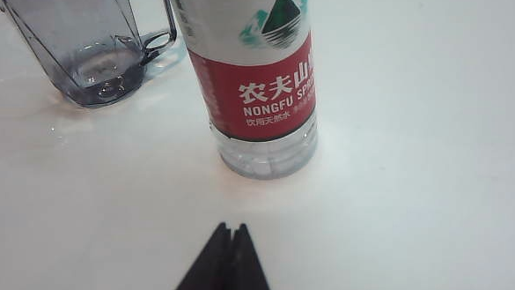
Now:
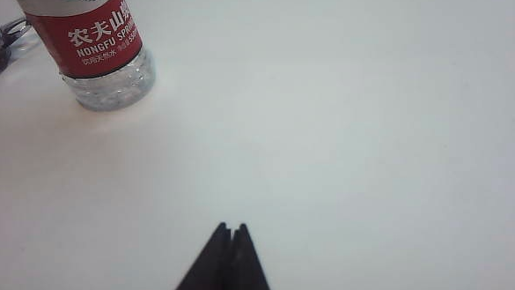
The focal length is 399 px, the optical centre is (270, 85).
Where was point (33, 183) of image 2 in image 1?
[158, 273]
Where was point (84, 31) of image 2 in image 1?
[261, 86]
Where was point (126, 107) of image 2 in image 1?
[280, 178]
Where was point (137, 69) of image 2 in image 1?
[305, 134]
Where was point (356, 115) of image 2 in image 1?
out of view
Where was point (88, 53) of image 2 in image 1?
[257, 113]
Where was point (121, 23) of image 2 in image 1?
[304, 77]
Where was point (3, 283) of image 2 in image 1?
out of view
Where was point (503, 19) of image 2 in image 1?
out of view
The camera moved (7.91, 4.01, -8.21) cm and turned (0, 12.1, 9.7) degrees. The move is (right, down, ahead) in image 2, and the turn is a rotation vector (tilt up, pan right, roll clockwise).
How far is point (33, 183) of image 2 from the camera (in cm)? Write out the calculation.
Same point in image 1: (158, 273)
Lens distortion: small
With the camera's turn undone = (158, 273) rotated by (0, -12.1, -9.7) degrees = (98, 313)
Disparity in y = 313 - 183 = 130 px
Pixels from centre = 313 - 85 = 228 px
Depth = (focal length × move down - pixels from centre × move ahead) / disparity = (399 × 4.01 - 228 × (-8.21)) / 130 = (1599.99 - (-1871.88)) / 130 = 3471.87 / 130 = 26.7 cm
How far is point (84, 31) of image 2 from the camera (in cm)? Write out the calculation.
Same point in image 1: (261, 86)
Lens distortion: small
With the camera's turn undone = (261, 86) rotated by (0, -12.1, -9.7) degrees = (176, 95)
Disparity in x = 176 - 84 = 92 px
Pixels from centre = 176 - 270 = -94 px
Depth = (focal length × move right - pixels from centre × move ahead) / disparity = (399 × 7.91 - (-94) × (-8.21)) / 92 = (3156.09 - 771.74) / 92 = 2384.35 / 92 = 25.9 cm
